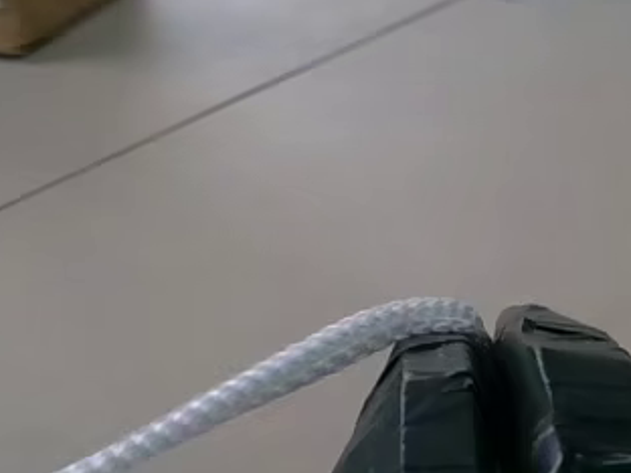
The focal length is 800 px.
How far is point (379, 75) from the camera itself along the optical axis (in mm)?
274

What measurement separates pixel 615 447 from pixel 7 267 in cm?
19.0

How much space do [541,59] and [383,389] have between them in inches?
8.50

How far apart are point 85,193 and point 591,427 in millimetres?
201

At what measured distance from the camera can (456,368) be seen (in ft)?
0.250

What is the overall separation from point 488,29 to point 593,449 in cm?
25.1

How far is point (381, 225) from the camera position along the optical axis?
20.9 cm

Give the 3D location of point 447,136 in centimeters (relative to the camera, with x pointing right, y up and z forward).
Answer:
(4.0, 3.0, 24.0)

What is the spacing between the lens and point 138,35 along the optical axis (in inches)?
12.73

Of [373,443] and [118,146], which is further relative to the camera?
[118,146]

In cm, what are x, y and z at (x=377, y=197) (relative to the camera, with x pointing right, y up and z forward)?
(1.7, 1.1, 22.0)

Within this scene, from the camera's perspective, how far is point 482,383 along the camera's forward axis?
0.259ft

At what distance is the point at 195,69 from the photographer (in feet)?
0.968

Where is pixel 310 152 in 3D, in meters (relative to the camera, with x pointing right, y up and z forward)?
(-0.001, 0.025, 0.243)

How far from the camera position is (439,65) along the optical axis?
275 mm

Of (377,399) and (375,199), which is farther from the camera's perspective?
(375,199)

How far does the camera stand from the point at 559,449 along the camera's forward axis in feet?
0.205

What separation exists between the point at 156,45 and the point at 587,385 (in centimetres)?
27.4

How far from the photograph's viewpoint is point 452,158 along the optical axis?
229 mm
